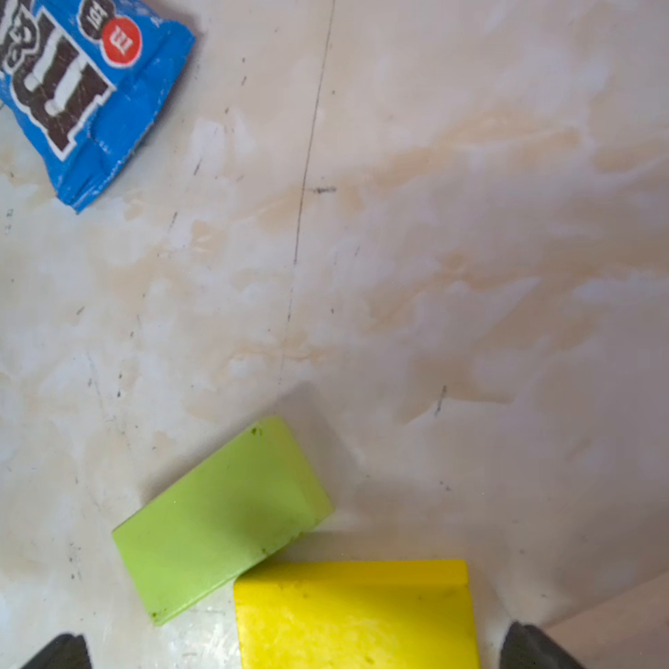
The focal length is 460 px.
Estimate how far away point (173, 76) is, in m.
0.141
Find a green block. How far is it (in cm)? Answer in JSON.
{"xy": [249, 501], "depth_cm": 12.5}
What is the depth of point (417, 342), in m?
0.123
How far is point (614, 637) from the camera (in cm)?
10.1
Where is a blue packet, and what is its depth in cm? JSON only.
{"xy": [80, 63], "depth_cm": 14.2}
